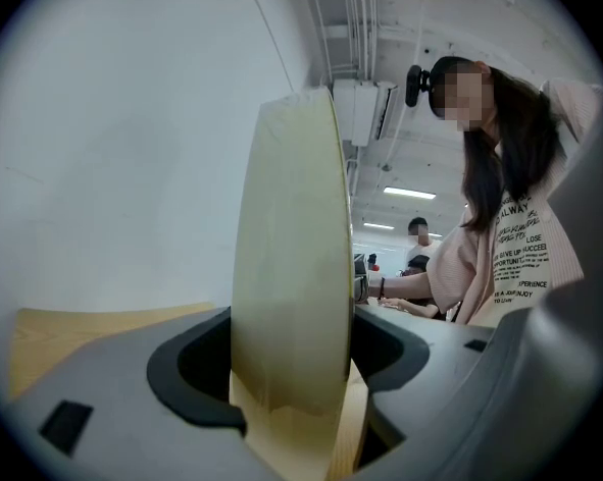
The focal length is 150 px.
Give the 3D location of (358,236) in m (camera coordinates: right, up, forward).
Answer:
(2.098, 0.119, 5.472)

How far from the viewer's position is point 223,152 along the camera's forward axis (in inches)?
19.04

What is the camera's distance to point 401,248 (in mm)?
5513

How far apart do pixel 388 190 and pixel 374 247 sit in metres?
3.090

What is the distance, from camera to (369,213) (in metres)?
5.362

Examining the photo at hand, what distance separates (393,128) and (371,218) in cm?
367.2

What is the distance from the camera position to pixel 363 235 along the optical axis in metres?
5.475

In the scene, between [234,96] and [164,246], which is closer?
[164,246]

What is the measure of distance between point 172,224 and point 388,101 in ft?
7.136

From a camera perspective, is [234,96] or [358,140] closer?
[234,96]

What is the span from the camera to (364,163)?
10.804 ft

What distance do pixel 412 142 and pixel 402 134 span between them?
46.1 centimetres

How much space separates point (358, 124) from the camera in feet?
5.287

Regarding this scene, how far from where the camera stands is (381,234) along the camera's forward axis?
5.520 metres

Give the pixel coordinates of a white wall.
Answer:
(126, 156)

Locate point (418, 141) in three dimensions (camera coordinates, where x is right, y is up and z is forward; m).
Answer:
(2.031, 1.675, 1.967)

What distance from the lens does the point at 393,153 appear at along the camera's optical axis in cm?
272.8

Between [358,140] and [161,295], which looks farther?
[358,140]
